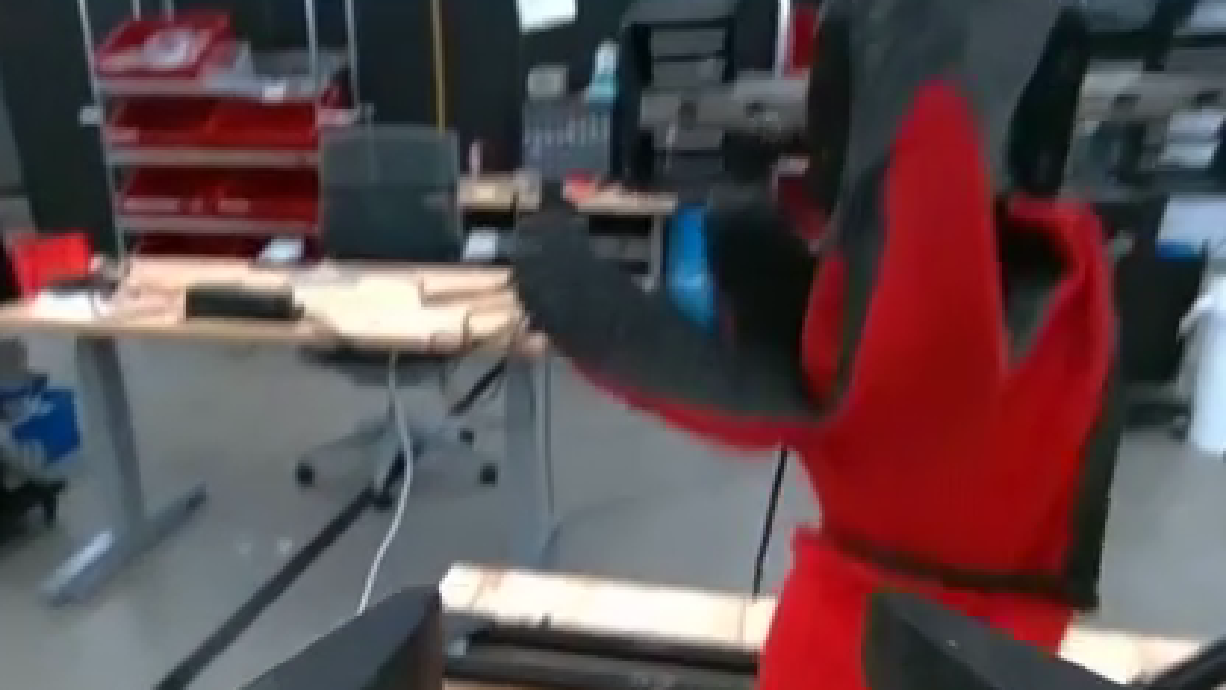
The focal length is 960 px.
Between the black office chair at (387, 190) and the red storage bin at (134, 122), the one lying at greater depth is the red storage bin.
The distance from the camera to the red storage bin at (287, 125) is four hundred seventy-seven centimetres.
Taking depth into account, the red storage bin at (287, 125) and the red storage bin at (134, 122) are eighty-three centimetres apart.
